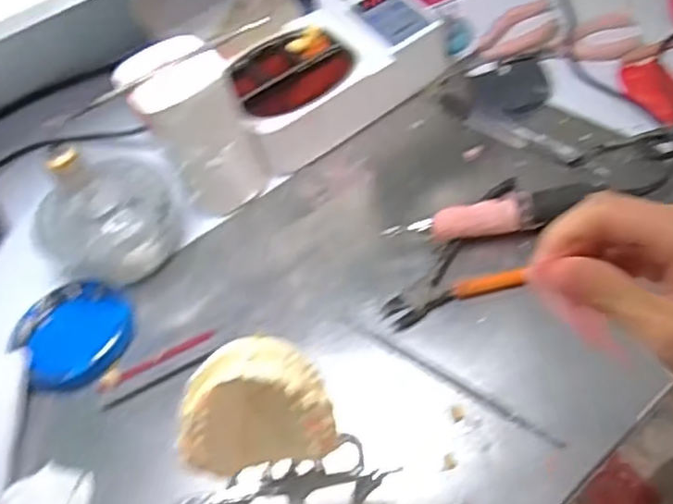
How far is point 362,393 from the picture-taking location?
0.443 metres

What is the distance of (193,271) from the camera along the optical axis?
0.539 metres

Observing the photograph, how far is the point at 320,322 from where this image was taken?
0.481 meters

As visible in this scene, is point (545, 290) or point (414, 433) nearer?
point (545, 290)

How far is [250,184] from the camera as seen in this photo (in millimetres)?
547

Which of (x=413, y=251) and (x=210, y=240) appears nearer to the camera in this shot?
(x=413, y=251)

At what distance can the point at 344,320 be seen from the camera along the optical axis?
476 millimetres

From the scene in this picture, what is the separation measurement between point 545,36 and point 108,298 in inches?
16.96

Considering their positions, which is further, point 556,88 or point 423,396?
point 556,88

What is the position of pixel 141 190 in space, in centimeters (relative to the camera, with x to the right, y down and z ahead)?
(-13.4, -4.5, 51.2)

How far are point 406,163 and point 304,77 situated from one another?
11.2 centimetres

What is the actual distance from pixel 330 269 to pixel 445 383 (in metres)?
0.126

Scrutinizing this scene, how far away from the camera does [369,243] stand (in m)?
0.516

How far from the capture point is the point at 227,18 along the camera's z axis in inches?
24.48

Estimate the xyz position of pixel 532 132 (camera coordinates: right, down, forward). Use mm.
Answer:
(161, -98, 531)

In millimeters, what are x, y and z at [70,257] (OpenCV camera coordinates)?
(-176, 2, 504)

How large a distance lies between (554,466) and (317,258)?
8.97 inches

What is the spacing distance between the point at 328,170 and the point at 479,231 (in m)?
0.148

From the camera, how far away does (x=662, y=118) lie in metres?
0.515

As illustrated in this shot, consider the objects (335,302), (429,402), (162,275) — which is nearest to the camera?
(429,402)

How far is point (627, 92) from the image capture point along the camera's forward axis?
545 millimetres

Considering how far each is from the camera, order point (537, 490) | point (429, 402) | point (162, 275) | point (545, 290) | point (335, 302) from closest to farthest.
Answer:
1. point (545, 290)
2. point (537, 490)
3. point (429, 402)
4. point (335, 302)
5. point (162, 275)

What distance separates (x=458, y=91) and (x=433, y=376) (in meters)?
0.264
